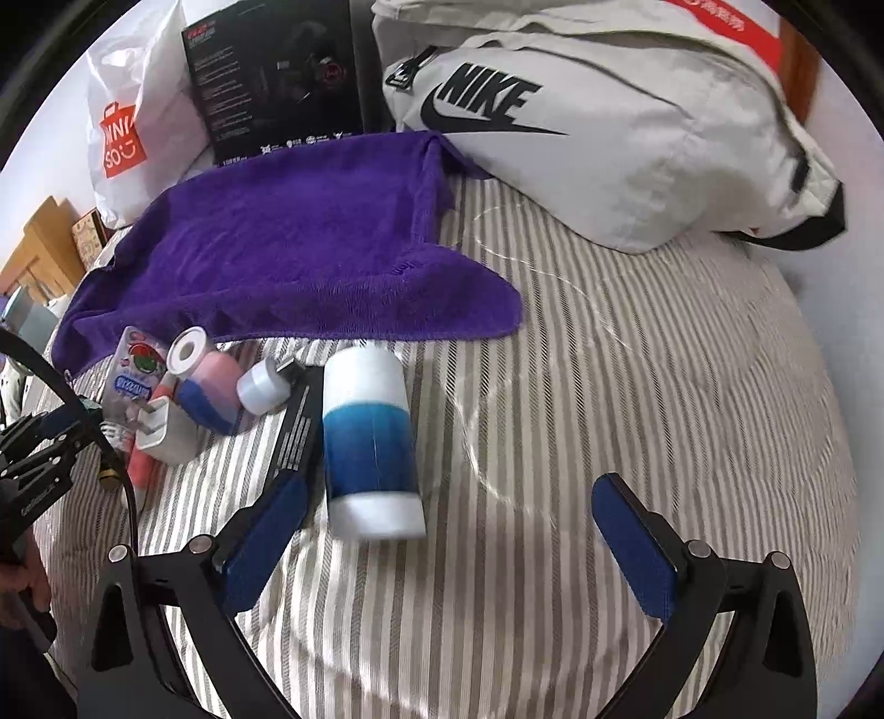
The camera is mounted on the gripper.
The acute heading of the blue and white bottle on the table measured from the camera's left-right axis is 81°.
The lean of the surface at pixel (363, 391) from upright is 86°.
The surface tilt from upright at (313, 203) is 89°.
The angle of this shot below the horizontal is 57°.
